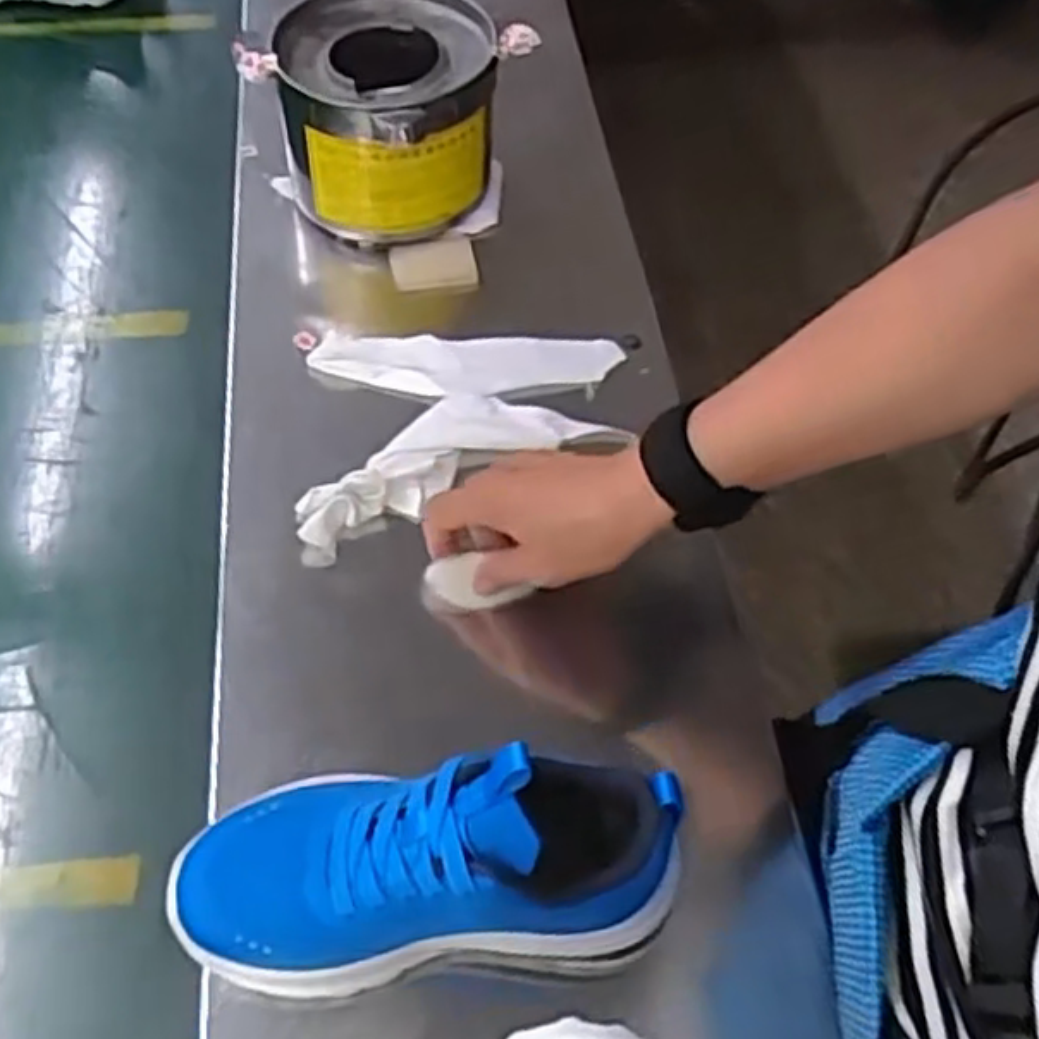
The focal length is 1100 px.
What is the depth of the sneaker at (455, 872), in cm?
43.3
